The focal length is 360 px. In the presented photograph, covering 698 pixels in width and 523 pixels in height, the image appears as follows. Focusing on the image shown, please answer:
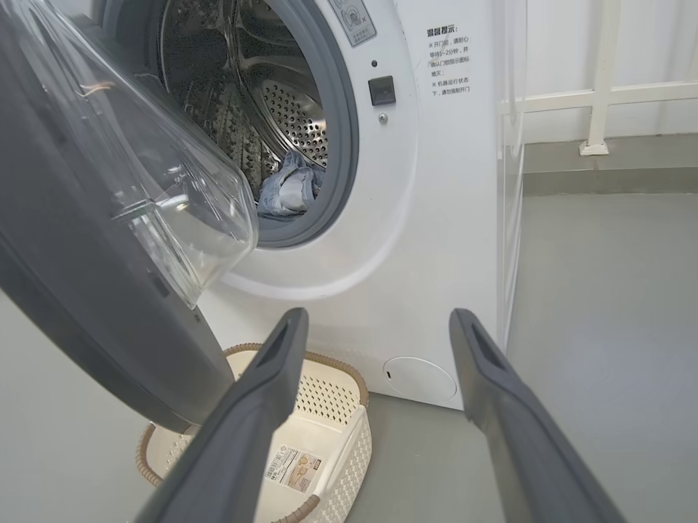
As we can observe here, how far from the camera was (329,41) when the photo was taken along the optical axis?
0.292 metres

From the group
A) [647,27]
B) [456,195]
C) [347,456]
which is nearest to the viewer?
[456,195]

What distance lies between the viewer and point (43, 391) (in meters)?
0.806

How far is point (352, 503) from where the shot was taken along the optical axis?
1.382 ft

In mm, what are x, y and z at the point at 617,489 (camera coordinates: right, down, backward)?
(308, 263, -381)

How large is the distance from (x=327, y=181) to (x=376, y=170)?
56 millimetres

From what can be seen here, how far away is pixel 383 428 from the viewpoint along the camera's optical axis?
1.707 ft

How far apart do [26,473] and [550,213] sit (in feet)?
4.028

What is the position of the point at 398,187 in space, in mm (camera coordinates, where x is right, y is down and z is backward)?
(48, -70, -342)

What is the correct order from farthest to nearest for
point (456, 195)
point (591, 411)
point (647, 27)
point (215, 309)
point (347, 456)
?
point (647, 27)
point (215, 309)
point (591, 411)
point (347, 456)
point (456, 195)

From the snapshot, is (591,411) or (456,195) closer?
(456,195)

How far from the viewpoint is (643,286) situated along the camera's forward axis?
0.620 m

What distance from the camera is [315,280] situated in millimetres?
471

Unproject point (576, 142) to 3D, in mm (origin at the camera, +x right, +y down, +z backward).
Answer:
(680, -356, -1020)

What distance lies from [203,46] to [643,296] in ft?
2.848

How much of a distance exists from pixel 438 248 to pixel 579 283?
0.484 metres

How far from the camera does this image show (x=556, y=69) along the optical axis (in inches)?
35.94

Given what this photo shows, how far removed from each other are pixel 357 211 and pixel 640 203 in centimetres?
85.3

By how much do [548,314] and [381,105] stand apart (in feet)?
1.681

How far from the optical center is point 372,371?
513mm

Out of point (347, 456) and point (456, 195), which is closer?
point (456, 195)

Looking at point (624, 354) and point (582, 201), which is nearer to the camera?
point (624, 354)

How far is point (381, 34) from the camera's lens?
0.892 feet
